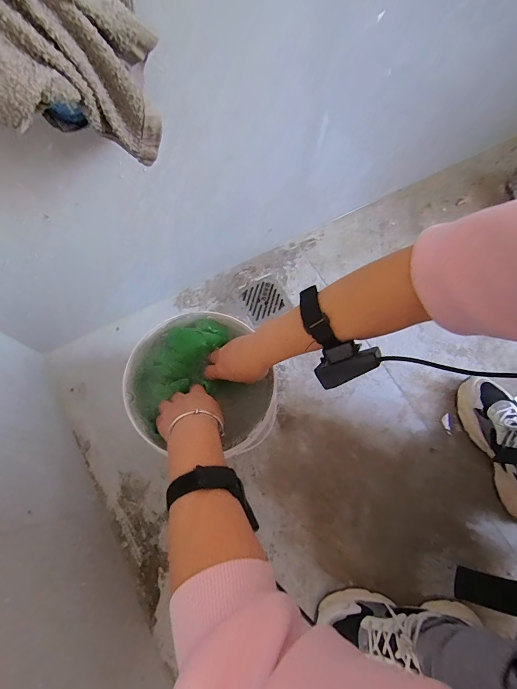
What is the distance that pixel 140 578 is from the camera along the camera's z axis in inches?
21.15

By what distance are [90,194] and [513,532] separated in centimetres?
86.3

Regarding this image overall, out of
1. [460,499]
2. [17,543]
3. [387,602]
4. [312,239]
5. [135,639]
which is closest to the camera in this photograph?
[17,543]

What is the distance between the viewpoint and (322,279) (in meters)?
0.74

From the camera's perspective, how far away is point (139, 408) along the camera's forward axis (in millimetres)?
455

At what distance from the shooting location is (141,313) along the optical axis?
27.87 inches

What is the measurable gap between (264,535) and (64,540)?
307mm

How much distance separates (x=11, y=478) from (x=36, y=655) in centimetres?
18.6

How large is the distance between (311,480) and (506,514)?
35.1cm

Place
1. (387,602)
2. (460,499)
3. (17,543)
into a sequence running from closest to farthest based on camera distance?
1. (17,543)
2. (387,602)
3. (460,499)

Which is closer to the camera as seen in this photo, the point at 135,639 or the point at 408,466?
the point at 135,639

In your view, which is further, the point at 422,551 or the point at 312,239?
the point at 312,239

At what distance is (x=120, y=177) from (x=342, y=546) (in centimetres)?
66.7

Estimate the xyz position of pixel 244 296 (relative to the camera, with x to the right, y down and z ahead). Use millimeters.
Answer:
(-30, -105, 734)

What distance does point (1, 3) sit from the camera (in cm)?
21.7

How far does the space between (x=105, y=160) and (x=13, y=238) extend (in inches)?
6.14

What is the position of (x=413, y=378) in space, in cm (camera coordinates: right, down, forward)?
(31.8, 7.1, 67.8)

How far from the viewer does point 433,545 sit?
56.8cm

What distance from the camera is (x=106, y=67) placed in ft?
0.86

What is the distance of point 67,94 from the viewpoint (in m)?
0.26

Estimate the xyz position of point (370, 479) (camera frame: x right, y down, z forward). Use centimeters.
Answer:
(20.5, 24.8, 59.7)

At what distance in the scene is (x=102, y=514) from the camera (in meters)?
0.55

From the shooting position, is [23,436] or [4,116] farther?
[23,436]
